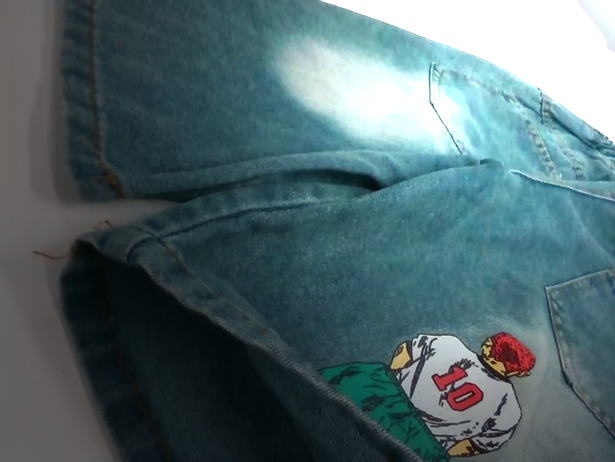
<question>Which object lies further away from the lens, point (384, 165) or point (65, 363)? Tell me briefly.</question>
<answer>The more distant is point (384, 165).</answer>
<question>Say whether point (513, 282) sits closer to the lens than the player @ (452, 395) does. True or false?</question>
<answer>False.</answer>
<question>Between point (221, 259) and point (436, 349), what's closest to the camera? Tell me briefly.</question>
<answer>Point (221, 259) is closer.</answer>
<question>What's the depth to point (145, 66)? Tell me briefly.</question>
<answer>Roughly 10.9 inches.</answer>
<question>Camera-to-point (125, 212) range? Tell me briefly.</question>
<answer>Close to 8.9 inches.</answer>
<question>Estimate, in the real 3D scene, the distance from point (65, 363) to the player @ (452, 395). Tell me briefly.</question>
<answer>My estimate is 6.3 inches.</answer>
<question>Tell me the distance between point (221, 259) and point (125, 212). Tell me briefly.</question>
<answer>Looks like 1.6 inches.</answer>
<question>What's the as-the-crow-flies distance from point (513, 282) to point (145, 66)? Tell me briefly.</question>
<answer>Around 8.9 inches, point to point.</answer>
